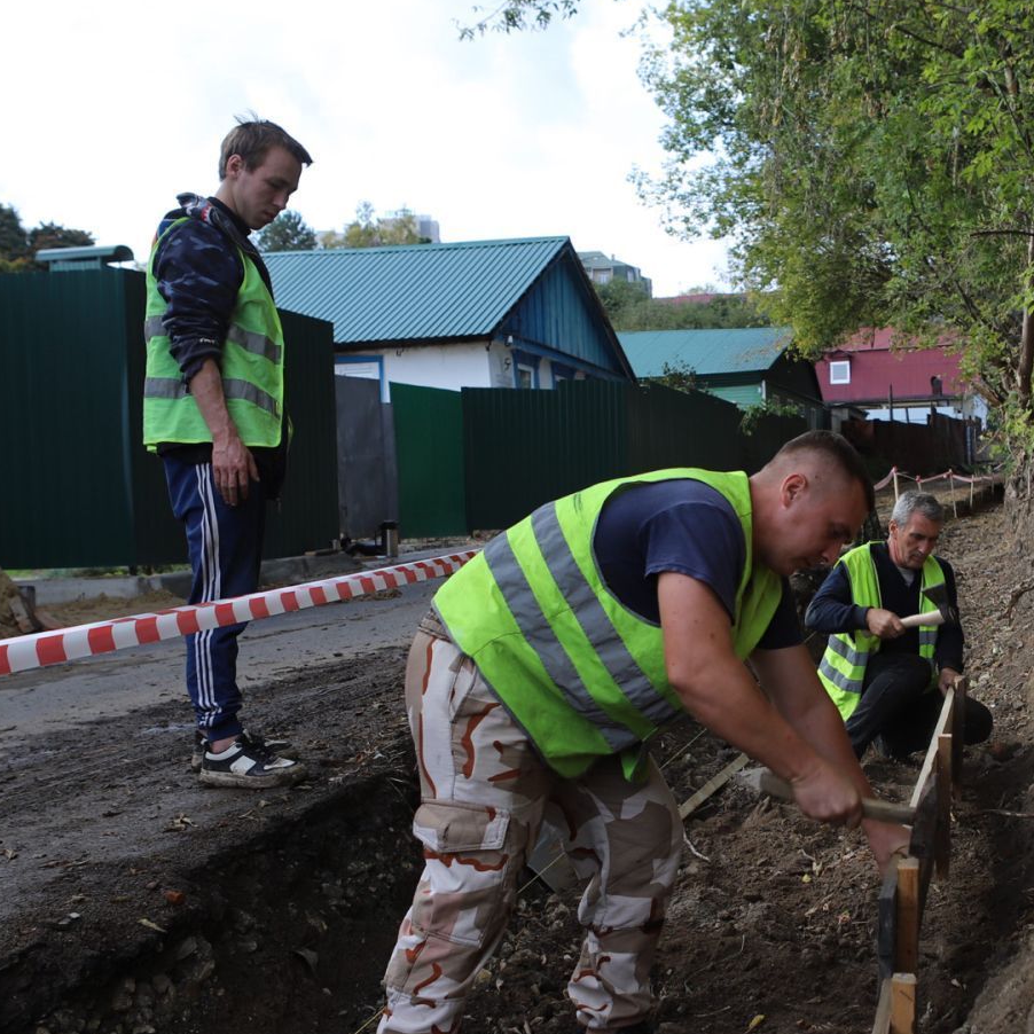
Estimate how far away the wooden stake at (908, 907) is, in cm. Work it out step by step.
Edge pixels: (909, 855), (909, 973)
True span ≈ 24.4 cm
Apparent span = 973 − 855 = 118 px
Focal length ≈ 1370 px
Depth = focal length × true span / apparent span = 1370 × 24.4 / 118 = 283.3 cm
